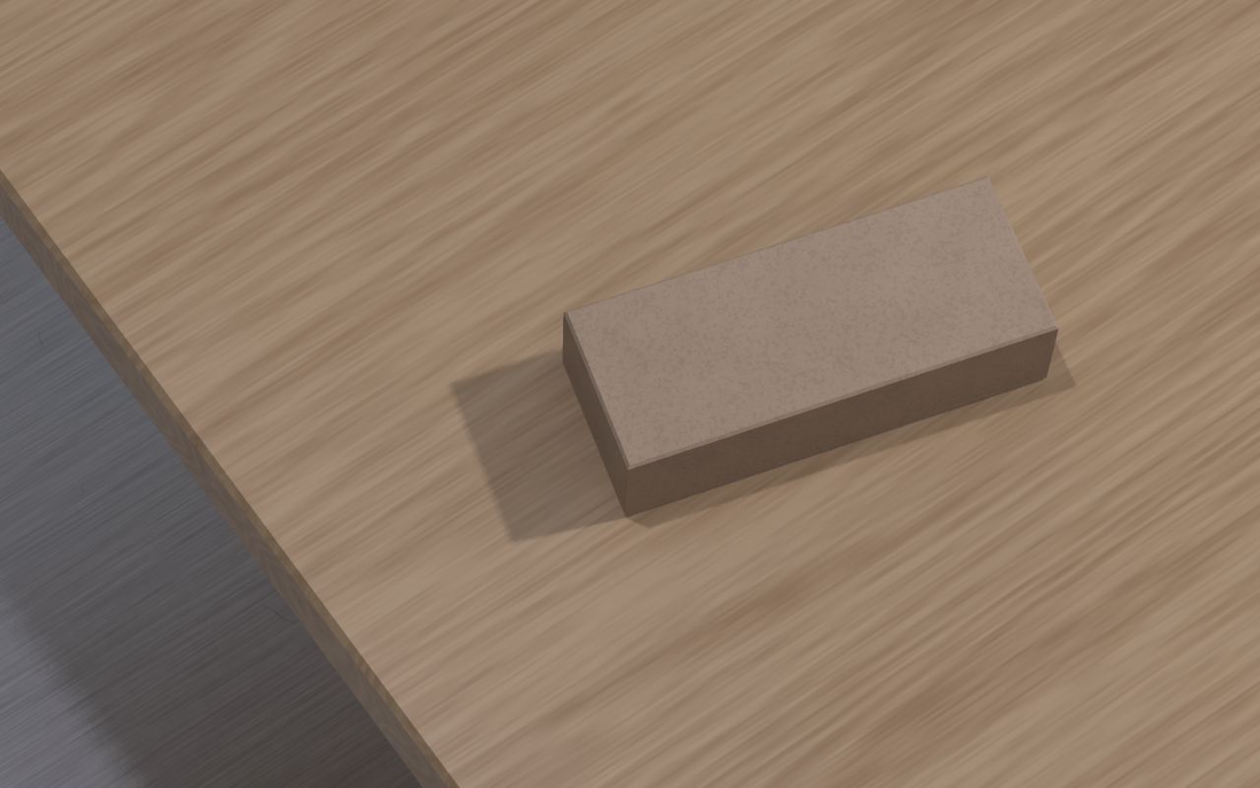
Which is the more faraway one, the surface at (x=225, y=557) or the box located at (x=807, y=345)?
The surface at (x=225, y=557)
the depth at the surface at (x=715, y=463)? Roughly is fine.
Approximately 113 cm
How far from the camera would you say the surface at (x=53, y=643) is? Roughly is fine.
Approximately 194 cm
